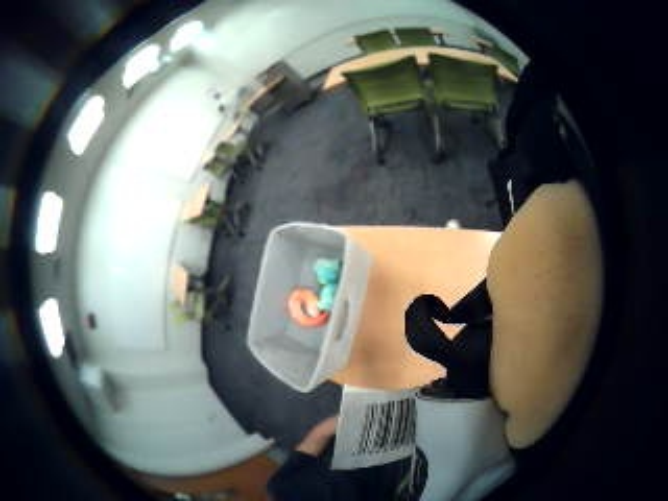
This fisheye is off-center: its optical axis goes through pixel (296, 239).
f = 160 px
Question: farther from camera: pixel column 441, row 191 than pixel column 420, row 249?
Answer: Yes

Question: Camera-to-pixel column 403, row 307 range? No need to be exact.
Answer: 31 centimetres

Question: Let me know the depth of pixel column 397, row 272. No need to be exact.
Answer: 34 centimetres

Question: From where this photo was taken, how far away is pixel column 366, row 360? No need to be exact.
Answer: 33 centimetres

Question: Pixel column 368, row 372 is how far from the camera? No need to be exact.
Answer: 31 centimetres

